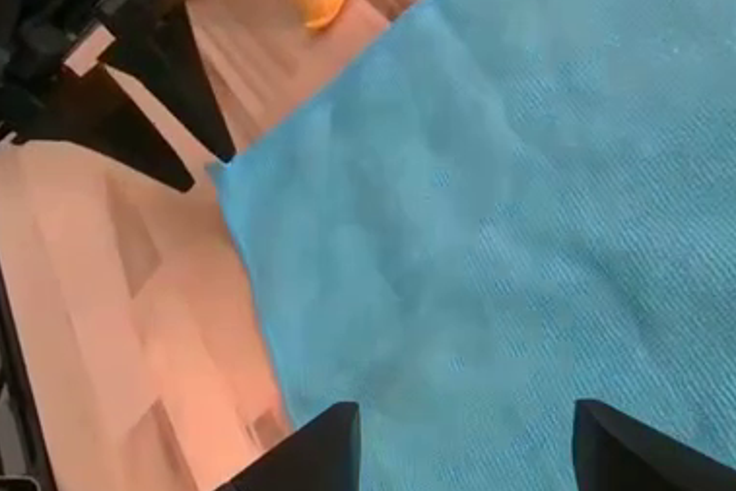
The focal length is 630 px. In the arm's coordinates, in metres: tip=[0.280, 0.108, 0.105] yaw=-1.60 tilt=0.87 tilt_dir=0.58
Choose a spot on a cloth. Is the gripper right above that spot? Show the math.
Cloth: pixel (641, 193)
Going straight down, the gripper lands at: (646, 474)
Offset right in the picture ≈ 0.009 m
Offset up in the picture ≈ 0.097 m
Picture right, in the arm's axes = (cos(yaw), sin(yaw)) = (cos(-1.60), sin(-1.60)) = (-0.029, -1.000)
Picture up, in the arm's axes = (-sin(yaw), cos(yaw)) = (1.000, -0.029)
Move = offset right * picture right + offset up * picture up = 0.009 * (-0.029, -1.000) + 0.097 * (1.000, -0.029) = (0.097, -0.012) m
Goal = tip + move = (0.280, 0.108) + (0.097, -0.012) = (0.377, 0.096) m
Length of the move = sqrt(0.097^2 + (-0.012)^2) = 0.098 m
Lined up (within 0.02 m)? 0.098 >= 0.02, so no
